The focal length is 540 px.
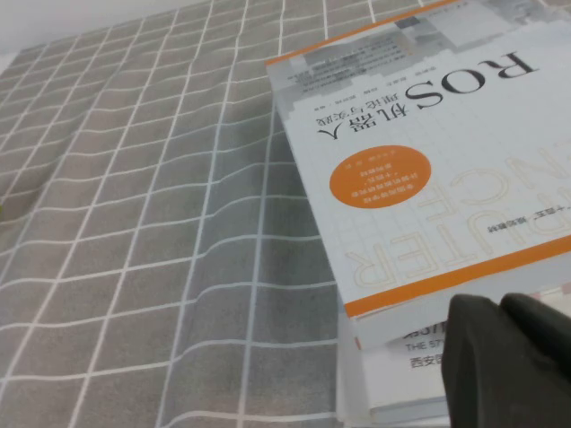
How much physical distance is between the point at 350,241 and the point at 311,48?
0.693ft

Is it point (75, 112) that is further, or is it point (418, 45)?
point (75, 112)

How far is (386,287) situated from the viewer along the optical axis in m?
0.222

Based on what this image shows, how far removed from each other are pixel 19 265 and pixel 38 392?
11.7 cm

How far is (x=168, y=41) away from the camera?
0.650 meters

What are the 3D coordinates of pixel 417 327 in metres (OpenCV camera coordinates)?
(0.055, 0.048, 0.228)

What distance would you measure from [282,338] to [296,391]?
0.031 metres

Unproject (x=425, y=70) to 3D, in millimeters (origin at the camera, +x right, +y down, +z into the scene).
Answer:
(86, -89, 341)

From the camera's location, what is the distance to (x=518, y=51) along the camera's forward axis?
329 millimetres

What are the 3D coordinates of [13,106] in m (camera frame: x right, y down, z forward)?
(-0.312, -0.123, 0.627)

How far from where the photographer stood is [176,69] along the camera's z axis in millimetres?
581

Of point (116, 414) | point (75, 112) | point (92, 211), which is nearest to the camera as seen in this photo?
point (116, 414)

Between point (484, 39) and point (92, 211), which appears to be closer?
point (484, 39)

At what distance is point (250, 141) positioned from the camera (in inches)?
16.81

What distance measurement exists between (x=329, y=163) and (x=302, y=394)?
121mm

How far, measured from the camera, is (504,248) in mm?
221

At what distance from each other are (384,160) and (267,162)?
0.128 m

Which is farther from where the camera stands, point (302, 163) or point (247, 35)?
point (247, 35)

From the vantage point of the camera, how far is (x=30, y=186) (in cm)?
47.3

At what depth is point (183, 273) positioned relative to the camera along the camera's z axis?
1.104 feet

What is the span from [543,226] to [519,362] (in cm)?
15.8

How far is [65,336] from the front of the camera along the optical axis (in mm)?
323

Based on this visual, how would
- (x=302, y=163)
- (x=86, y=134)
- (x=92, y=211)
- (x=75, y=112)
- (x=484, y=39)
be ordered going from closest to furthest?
(x=302, y=163) < (x=484, y=39) < (x=92, y=211) < (x=86, y=134) < (x=75, y=112)
